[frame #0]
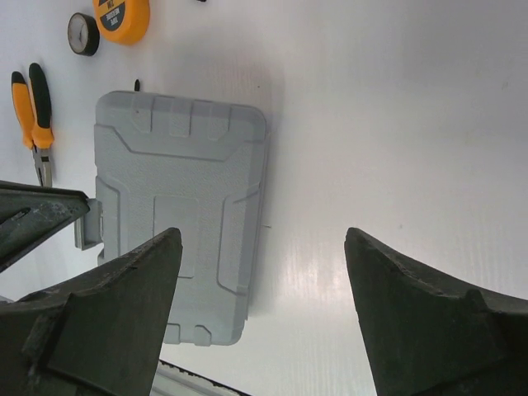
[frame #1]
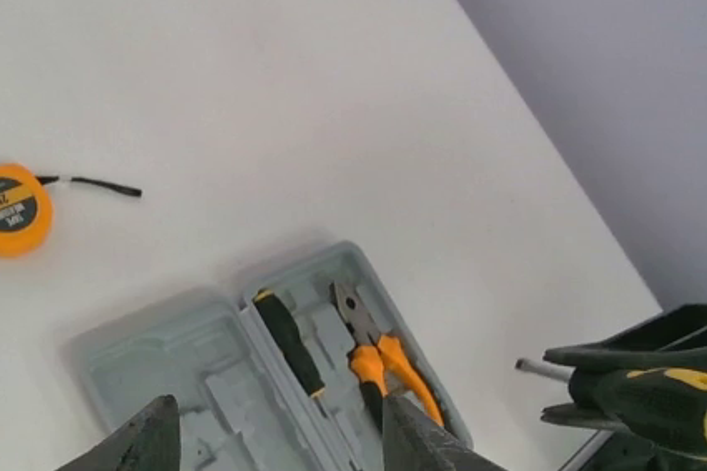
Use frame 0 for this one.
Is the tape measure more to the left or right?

left

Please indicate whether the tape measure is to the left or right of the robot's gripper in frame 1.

left

